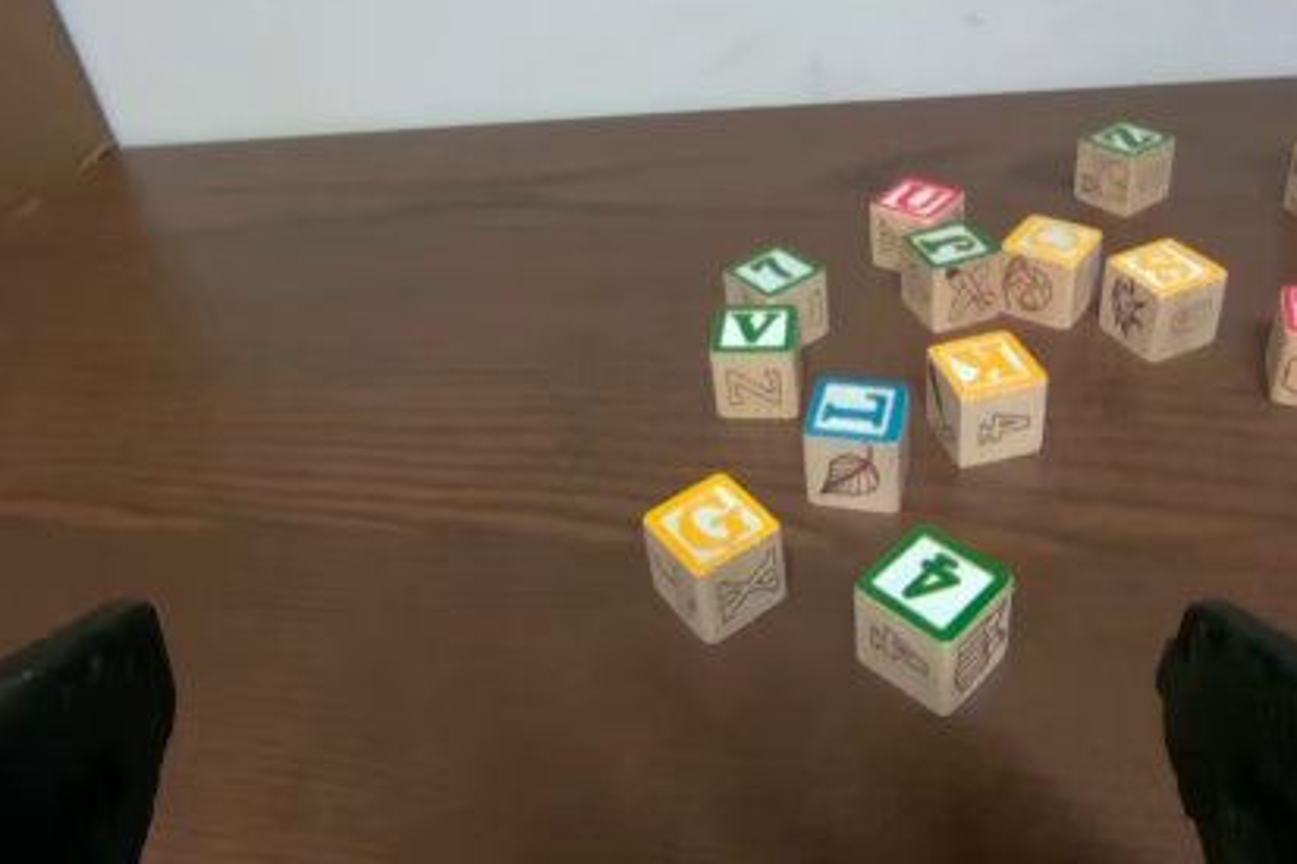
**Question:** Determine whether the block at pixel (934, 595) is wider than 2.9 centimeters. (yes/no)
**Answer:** Yes.

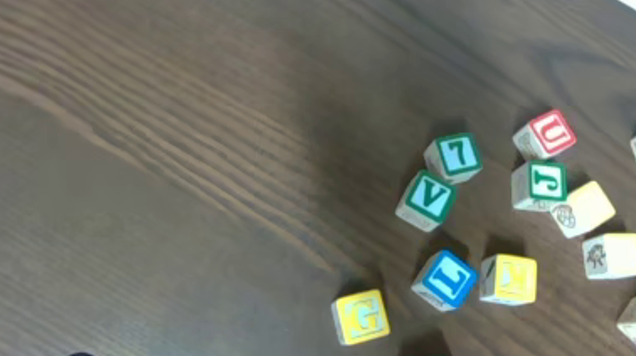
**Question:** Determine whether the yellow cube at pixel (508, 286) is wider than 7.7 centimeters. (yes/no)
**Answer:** No.

